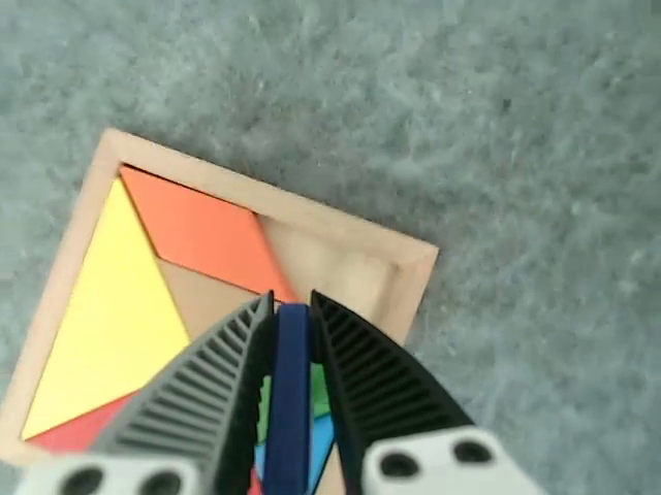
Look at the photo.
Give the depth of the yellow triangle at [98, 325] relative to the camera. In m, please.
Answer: 0.152m
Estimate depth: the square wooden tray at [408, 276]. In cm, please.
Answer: 14.5cm
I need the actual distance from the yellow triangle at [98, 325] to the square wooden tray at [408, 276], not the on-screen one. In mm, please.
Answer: 100mm
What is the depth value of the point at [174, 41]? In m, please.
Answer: 0.147m
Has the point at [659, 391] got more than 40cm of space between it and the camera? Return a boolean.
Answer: False
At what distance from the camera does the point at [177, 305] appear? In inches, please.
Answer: 5.9in
